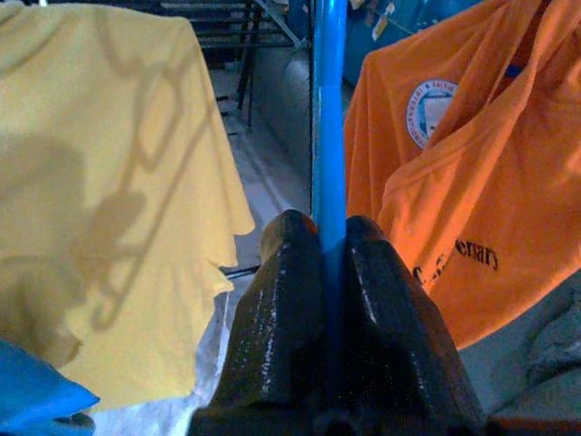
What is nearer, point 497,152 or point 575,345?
point 497,152

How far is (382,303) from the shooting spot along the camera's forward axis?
62mm

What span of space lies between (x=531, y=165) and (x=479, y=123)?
0.218 ft

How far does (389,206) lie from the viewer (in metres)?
0.360

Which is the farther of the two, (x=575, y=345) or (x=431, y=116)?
(x=575, y=345)

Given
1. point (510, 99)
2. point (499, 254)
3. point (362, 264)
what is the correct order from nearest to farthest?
point (362, 264) < point (510, 99) < point (499, 254)

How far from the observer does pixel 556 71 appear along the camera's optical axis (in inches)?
10.76

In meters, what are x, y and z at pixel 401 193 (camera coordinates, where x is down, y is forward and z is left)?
(-0.018, 0.346, -0.106)

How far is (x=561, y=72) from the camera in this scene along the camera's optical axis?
0.272m

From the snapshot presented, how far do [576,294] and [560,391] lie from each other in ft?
0.435

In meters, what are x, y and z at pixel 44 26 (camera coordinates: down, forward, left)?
(-0.135, 0.266, 0.178)

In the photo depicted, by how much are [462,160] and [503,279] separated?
0.507 feet

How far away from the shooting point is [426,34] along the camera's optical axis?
1.059 ft

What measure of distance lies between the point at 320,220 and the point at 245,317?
27 millimetres

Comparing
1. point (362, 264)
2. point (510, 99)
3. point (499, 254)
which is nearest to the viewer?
point (362, 264)

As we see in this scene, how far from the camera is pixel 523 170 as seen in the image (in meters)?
0.331

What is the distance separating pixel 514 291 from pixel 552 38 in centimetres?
24.8

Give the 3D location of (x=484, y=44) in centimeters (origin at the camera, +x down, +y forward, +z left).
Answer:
(-13.0, 28.4, -15.1)

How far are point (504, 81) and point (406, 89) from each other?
0.282ft

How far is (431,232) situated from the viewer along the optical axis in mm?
364

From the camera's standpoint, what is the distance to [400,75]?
1.167 feet

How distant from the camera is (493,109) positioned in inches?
11.84

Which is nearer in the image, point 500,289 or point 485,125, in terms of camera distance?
point 485,125
